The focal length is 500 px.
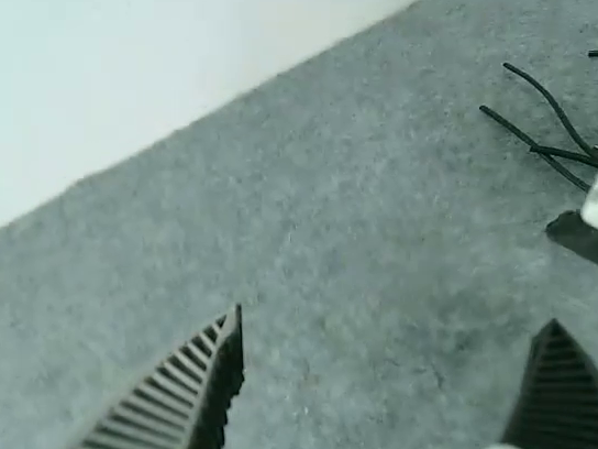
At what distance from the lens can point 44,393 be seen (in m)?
0.39

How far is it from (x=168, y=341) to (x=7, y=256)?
8.39 inches

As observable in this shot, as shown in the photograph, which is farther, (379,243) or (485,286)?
(379,243)

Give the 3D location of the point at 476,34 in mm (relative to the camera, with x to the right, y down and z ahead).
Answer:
(170, -182, 482)

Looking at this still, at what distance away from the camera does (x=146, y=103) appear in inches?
18.98

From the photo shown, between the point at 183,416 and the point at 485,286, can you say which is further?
the point at 485,286

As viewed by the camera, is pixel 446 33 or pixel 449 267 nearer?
pixel 449 267

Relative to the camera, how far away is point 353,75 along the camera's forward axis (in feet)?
1.63

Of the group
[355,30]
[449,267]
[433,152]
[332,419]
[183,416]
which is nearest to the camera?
[183,416]

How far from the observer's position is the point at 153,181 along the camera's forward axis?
1.593 feet

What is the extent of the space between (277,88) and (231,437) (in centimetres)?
33.6

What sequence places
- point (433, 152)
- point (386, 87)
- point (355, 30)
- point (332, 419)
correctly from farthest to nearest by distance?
point (355, 30) > point (386, 87) > point (433, 152) > point (332, 419)

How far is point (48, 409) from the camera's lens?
14.90 inches

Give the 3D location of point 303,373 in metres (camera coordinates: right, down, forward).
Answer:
(0.003, 0.104, 0.344)

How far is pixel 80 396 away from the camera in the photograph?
1.240 ft

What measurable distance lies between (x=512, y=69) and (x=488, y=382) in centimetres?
27.8

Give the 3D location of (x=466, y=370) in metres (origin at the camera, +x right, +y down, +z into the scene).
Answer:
(0.108, 0.094, 0.320)

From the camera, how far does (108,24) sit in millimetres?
416

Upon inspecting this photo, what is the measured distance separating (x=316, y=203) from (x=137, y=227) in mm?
169

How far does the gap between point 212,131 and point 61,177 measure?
15.9 centimetres

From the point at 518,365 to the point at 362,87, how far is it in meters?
0.29

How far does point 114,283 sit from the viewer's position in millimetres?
429

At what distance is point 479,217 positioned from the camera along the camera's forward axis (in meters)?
0.38
